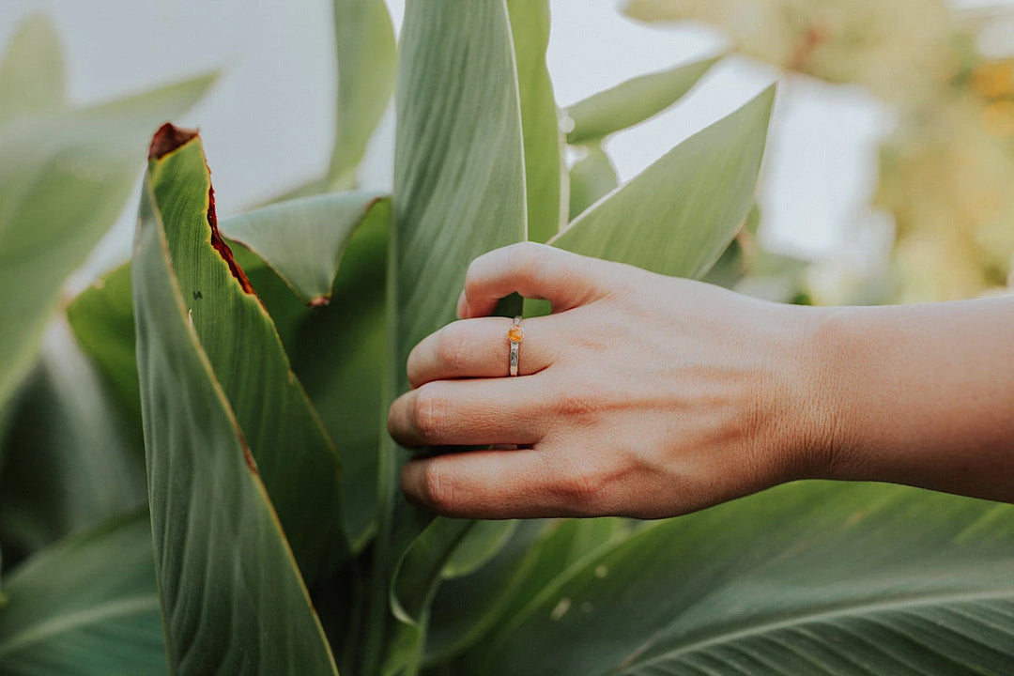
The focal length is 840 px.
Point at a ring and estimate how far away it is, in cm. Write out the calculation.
Location: (514, 343)
Edge pixels: (512, 375), (517, 315)
Size in the image = sqrt((517 - 512)**2 + (375 - 315)**2) = 60 px
True size ~ 1.9 cm
Depth = focal length * true size / size in the image = 840 * 1.9 / 60 = 26.6 cm
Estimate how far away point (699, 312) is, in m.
0.286
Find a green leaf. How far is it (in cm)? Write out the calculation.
Location: (248, 362)
Edge pixels: (159, 136), (332, 565)
Size in the image = sqrt((332 - 159)**2 + (565 - 136)**2) = 463 px
True size ~ 14.0 cm
Depth = focal length * true size / size in the image = 840 * 14.0 / 463 = 25.4 cm
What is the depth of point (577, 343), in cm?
27.8
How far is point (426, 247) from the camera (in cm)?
29.9
